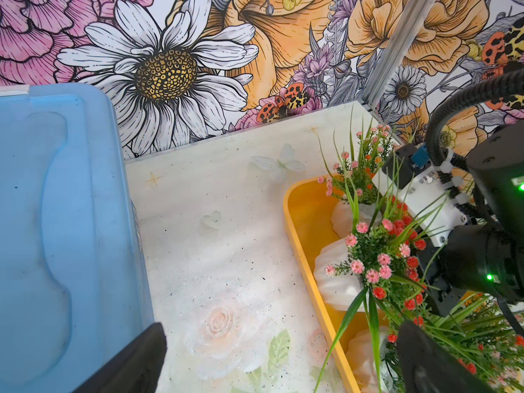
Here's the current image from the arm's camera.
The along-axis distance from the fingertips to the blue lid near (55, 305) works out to 57mm.
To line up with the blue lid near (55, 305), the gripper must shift left.
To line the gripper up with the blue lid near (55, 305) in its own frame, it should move 164mm left and 49mm down.
